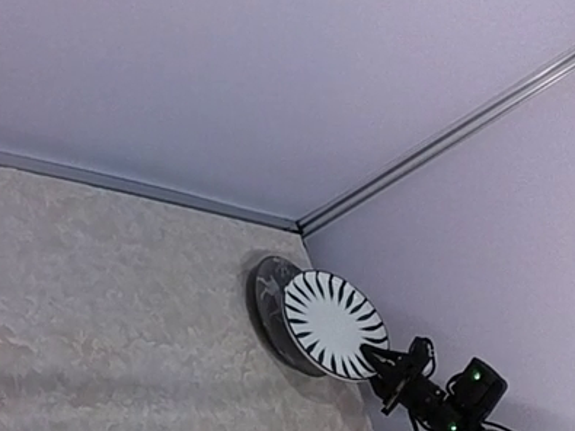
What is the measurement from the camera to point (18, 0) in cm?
39.2

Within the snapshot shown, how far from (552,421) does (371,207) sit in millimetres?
550

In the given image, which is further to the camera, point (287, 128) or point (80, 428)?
point (287, 128)

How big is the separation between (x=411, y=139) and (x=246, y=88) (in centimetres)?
41.1

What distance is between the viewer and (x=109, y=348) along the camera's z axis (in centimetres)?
51.3

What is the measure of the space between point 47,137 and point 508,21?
0.67 meters

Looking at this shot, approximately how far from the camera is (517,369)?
2.744ft

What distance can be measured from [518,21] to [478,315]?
0.52m

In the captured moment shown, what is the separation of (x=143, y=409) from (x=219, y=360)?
0.16 meters

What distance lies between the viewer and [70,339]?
47.7 cm

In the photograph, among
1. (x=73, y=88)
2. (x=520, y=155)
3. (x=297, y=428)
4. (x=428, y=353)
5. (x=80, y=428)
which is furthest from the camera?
(x=520, y=155)

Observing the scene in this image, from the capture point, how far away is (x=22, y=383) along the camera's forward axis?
1.329 feet

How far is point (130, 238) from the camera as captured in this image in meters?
0.63

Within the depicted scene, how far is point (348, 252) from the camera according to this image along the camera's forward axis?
3.486 ft

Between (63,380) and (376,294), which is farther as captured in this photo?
(376,294)

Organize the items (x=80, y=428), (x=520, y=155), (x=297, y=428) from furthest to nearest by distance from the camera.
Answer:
(x=520, y=155), (x=297, y=428), (x=80, y=428)

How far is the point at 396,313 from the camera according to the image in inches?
38.65

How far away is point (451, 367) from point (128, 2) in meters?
0.81

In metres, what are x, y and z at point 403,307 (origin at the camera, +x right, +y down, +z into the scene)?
(0.229, 0.176, 0.978)

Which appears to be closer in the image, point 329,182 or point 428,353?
point 428,353

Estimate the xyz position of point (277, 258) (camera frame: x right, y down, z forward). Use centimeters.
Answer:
(-1.7, 7.2, 86.8)

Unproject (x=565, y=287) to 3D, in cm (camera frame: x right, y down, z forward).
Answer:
(49.5, 11.5, 81.7)

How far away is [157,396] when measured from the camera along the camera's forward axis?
0.53 meters
